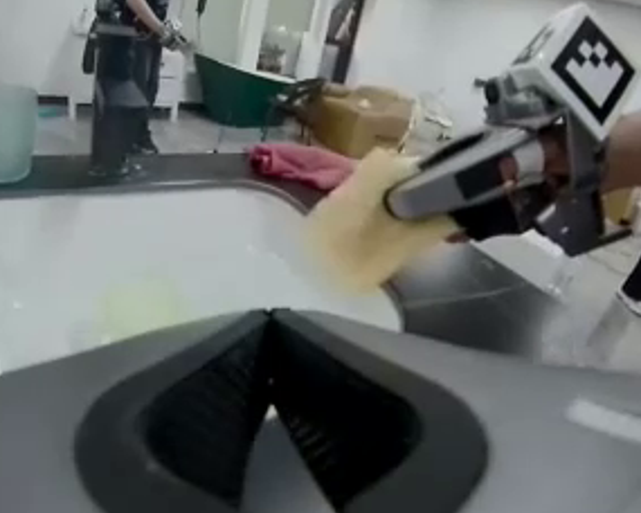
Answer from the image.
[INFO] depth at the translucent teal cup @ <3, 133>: 24.4 cm
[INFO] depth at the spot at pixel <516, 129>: 21.4 cm
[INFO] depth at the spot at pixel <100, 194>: 33.6 cm
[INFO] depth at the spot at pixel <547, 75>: 17.1 cm
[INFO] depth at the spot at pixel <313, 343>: 9.7 cm
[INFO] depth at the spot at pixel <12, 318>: 19.4 cm
